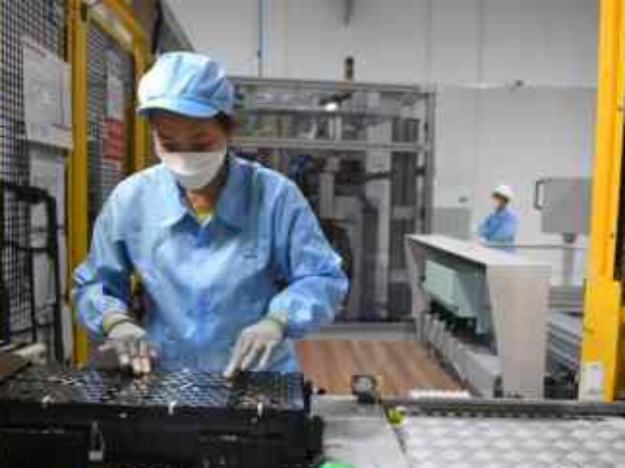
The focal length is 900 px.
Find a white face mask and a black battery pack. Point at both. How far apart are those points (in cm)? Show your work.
White face mask: at (194, 167), depth ≈ 241.1 cm
Black battery pack: at (151, 424), depth ≈ 162.2 cm
Offset across the image ≈ 54.9 cm
Depth offset = 241.1 − 162.2 = 78.9 cm
Distance = √(offset across the image² + depth offset²) = √(54.9² + 78.9²) = 96.1 cm
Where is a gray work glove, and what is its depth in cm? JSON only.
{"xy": [124, 347], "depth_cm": 199.2}
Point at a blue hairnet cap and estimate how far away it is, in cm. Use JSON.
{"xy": [186, 86], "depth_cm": 226.8}
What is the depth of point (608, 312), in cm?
220.8
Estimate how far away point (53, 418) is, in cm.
162.4
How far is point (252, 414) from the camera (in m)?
1.595
